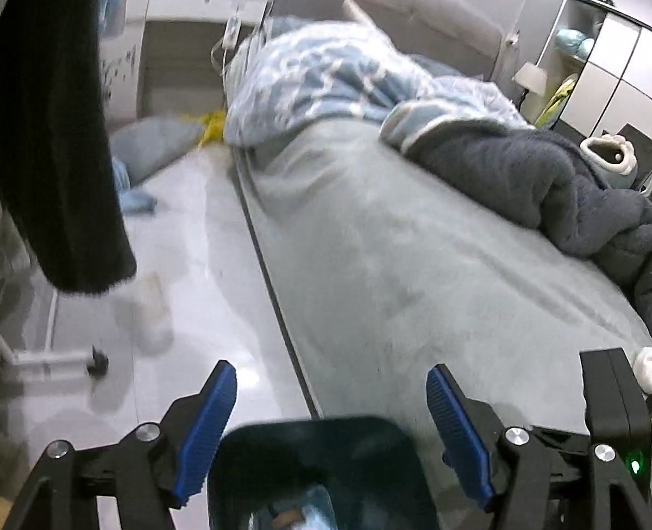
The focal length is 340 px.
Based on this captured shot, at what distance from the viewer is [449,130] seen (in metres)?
0.427

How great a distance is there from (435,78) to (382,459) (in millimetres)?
1635

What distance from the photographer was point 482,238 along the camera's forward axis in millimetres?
370

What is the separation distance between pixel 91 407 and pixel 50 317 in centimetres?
23.5

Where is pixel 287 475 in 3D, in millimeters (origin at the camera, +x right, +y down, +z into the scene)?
(-63, 335, 456)

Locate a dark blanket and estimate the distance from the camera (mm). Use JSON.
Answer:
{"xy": [605, 214], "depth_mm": 397}

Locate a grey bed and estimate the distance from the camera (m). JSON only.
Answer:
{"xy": [415, 257], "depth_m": 0.355}

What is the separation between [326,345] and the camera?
0.483 meters

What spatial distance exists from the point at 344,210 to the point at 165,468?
1.395ft

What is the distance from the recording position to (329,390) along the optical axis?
477 mm

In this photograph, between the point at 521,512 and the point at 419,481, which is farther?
the point at 419,481

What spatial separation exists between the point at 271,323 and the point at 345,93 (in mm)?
517

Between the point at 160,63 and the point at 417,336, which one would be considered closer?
the point at 417,336

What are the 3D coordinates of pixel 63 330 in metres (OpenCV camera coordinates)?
(-0.569, 0.133, 0.546)

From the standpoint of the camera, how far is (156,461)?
0.209 feet

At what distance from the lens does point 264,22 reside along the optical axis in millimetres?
1059

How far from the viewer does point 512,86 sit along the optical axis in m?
1.902

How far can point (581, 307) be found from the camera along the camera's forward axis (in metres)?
0.323

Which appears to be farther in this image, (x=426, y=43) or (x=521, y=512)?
(x=426, y=43)
